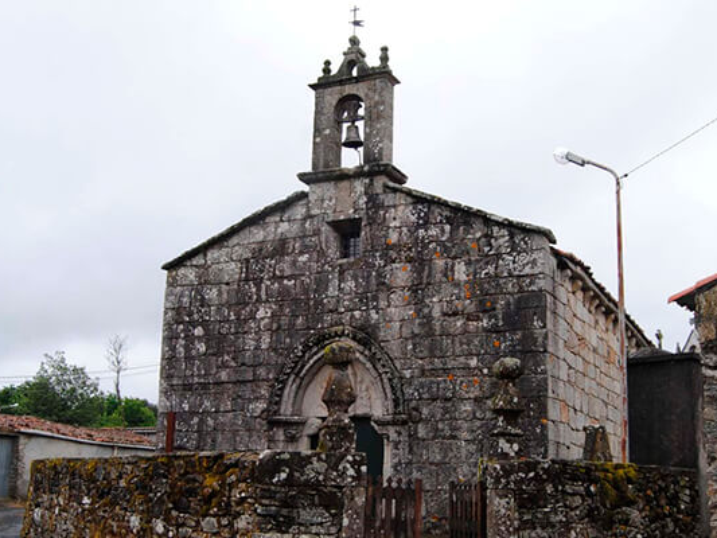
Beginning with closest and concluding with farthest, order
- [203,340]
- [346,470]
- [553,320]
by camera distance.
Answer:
[346,470] < [553,320] < [203,340]

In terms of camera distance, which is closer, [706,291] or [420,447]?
[706,291]

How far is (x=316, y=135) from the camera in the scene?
1460cm

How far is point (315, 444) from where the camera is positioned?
44.6ft

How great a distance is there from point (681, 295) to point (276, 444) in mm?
7219

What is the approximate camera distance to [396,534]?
7.21m

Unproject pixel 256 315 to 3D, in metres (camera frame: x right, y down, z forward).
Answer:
(-1.57, 0.71, 14.15)

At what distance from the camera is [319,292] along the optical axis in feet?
45.1

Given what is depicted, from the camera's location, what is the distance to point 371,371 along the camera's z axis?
13.1 m

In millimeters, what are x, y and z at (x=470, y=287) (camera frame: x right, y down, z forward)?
(1532, 249, 12658)

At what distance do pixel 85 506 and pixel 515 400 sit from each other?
4481 mm

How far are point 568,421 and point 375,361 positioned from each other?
275cm

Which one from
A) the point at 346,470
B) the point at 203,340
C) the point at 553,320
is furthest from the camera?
the point at 203,340

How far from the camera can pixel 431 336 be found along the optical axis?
12.8 metres

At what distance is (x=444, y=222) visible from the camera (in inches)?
516

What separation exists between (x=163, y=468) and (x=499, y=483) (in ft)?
9.72

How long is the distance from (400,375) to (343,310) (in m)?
1.39

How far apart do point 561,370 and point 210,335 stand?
5447 mm

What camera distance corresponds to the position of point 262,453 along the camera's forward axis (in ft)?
24.1

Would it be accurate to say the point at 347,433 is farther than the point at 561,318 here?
No

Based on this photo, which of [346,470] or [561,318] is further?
[561,318]

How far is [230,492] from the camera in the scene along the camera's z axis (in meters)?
7.46

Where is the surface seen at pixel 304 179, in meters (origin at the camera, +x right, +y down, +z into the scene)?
(-0.84, -1.39, 14.34)
